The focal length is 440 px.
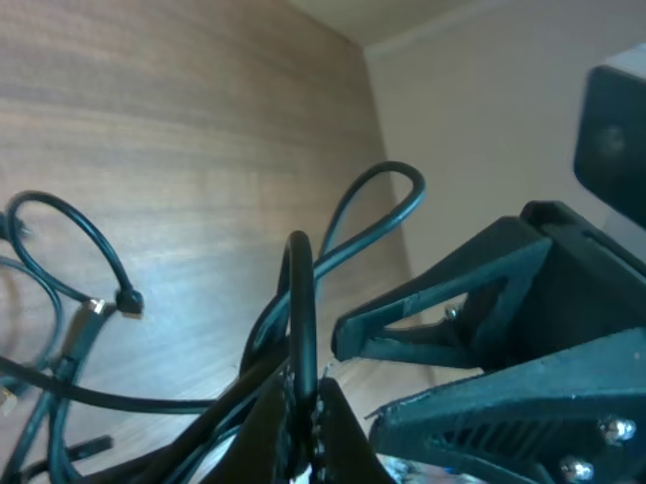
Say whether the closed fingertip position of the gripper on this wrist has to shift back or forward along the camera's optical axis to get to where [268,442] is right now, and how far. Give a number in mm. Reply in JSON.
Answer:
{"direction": "back", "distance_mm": 31}

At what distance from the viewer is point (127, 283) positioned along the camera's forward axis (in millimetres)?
388

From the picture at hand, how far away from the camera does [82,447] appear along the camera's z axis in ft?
1.094

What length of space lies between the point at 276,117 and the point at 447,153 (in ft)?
1.395

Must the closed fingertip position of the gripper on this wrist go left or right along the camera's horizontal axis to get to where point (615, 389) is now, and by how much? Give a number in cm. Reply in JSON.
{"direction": "right", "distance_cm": 7.6}

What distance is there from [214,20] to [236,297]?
35.9 centimetres

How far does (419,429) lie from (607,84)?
10.7cm

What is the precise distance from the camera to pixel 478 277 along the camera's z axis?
0.148 m

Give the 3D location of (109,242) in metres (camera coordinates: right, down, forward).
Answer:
(-0.192, 0.001, 0.384)

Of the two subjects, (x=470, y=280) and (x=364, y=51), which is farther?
(x=364, y=51)

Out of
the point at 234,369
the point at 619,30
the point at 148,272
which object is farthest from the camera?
the point at 619,30

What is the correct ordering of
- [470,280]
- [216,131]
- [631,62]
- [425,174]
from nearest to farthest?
[631,62] < [470,280] < [216,131] < [425,174]

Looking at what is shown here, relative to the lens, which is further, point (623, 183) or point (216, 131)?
point (216, 131)

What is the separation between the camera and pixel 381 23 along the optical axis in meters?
0.874

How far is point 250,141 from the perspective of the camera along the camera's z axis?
58.2cm

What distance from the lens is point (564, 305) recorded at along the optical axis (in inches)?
5.86

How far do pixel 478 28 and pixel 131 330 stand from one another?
2.730ft

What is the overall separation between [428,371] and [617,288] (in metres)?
0.895

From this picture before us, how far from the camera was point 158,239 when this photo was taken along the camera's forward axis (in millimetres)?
429

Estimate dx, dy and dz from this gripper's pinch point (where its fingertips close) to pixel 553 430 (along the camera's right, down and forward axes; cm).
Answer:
(7.0, 1.9, 2.9)

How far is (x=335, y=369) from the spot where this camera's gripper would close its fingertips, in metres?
0.587

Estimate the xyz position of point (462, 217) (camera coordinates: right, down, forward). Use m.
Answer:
(0.286, -0.051, 0.912)

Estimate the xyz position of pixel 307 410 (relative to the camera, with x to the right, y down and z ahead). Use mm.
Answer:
(-3, 32, 83)

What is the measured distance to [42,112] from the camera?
352 mm

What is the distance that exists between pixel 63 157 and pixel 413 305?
345mm

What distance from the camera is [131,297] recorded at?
1.276ft

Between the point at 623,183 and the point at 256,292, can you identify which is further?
the point at 256,292
